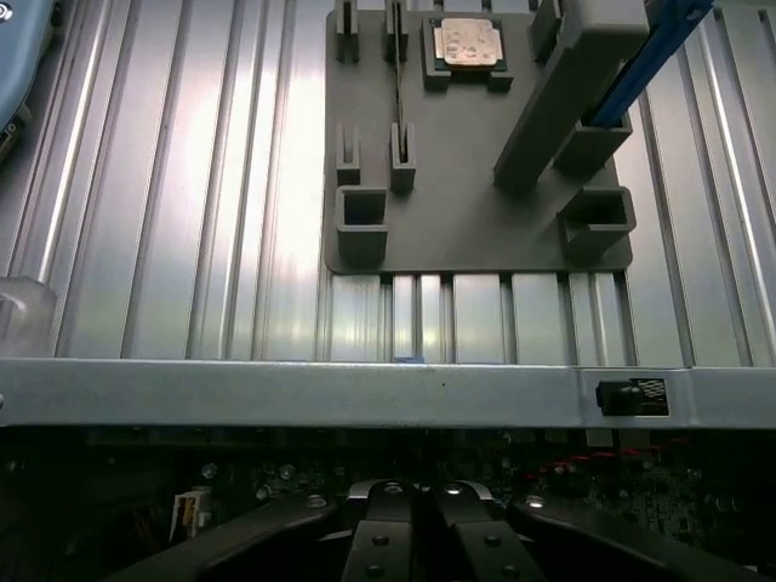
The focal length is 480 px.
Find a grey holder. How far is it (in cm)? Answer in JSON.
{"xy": [599, 217], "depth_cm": 31.2}
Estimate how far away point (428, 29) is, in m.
0.360
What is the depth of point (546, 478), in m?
0.262
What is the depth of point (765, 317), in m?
0.322
